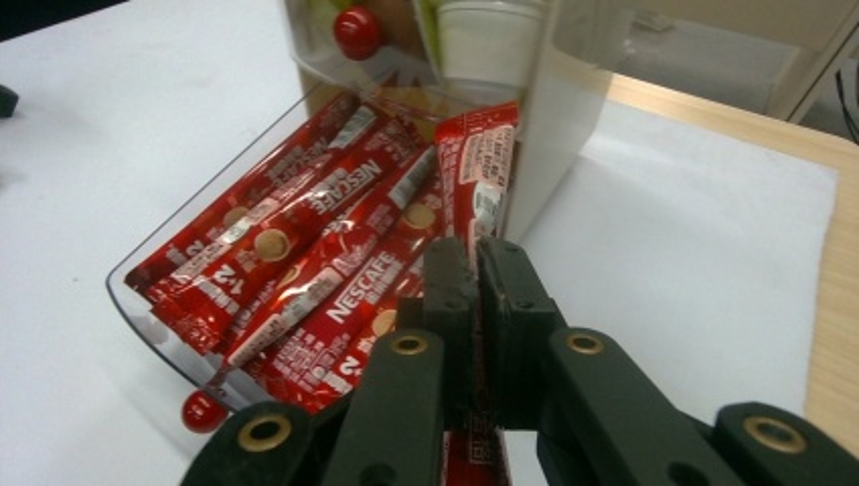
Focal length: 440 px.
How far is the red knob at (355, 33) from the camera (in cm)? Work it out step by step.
True size ≈ 1.5 cm
Edge pixels: (339, 42), (378, 22)
Apparent size = sqrt((378 - 339)^2 + (42 - 22)^2) = 44 px
Depth = focal length * true size / apparent size = 440 * 1.5 / 44 = 15.0 cm
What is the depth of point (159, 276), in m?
0.184
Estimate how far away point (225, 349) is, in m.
0.174
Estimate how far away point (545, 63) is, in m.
0.156
